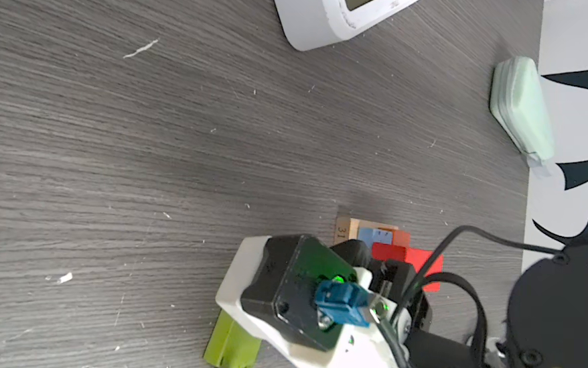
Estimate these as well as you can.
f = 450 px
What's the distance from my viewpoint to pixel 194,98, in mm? Depth: 263 mm.
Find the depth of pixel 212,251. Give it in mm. Somewhere near 275 mm.
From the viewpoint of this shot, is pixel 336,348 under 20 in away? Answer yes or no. Yes.
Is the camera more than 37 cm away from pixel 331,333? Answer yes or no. No.
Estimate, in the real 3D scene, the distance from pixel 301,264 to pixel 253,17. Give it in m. I get 0.187 m.
